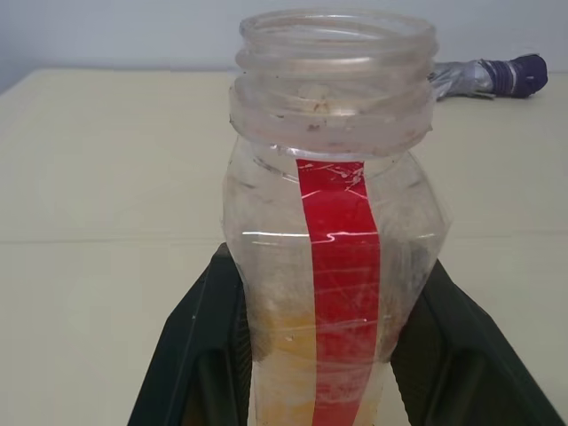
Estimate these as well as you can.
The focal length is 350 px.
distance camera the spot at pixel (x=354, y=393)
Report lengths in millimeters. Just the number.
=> 71
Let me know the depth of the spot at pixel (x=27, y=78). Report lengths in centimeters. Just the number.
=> 55.4
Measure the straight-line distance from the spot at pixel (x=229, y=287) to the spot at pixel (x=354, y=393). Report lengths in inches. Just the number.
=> 1.3
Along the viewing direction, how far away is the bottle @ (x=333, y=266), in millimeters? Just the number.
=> 60
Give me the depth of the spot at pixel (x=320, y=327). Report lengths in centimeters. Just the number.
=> 6.3
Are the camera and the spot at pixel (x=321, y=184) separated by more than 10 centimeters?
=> No
